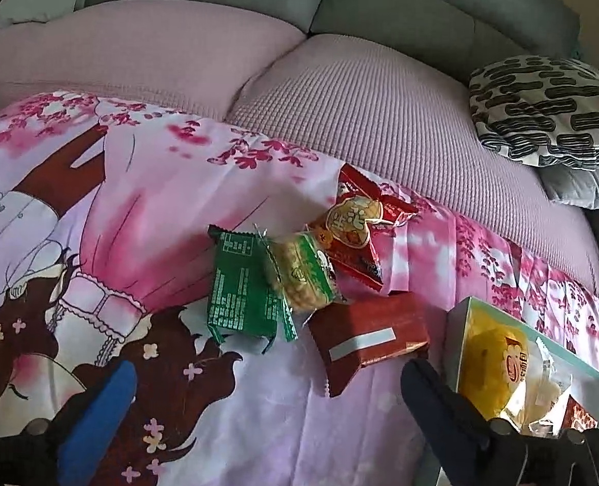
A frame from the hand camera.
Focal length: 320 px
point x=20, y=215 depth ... 7.0 in.
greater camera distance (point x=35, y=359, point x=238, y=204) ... Point x=238, y=204.
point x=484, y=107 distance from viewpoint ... 17.8 in.
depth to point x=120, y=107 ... 11.5 in.
